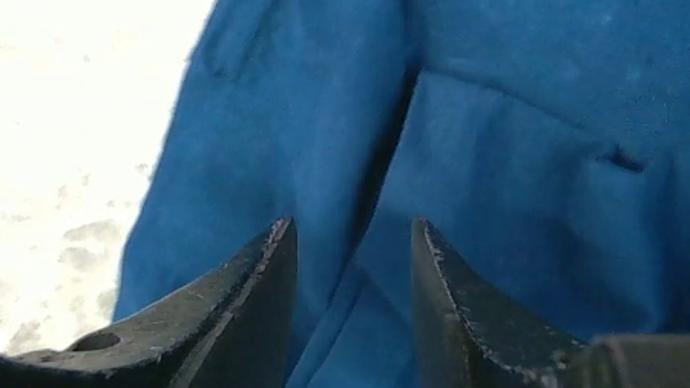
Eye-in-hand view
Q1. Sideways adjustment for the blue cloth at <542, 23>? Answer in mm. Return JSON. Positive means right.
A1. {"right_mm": 50}

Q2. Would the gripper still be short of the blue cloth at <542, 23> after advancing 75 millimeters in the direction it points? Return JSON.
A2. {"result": false}

